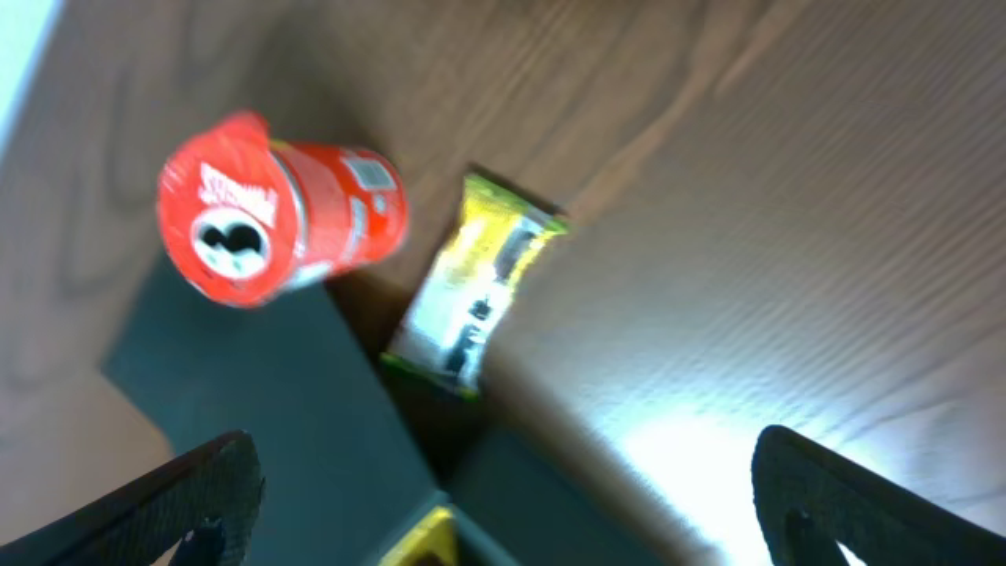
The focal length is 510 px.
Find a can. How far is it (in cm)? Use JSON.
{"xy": [285, 213], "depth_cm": 20.0}
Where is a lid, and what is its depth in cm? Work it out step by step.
Position in the image: (228, 205)
Endpoints: (194, 137), (265, 298)
Size in the image = √((265 - 194)² + (298 - 137)²) = 176 px
True size ≈ 7.0 cm
Distance = focal length · true size / size in the image = 510 · 7.0 / 176 = 20.3 cm
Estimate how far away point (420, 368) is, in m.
0.292
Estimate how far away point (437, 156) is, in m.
0.281
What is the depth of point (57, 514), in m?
0.431
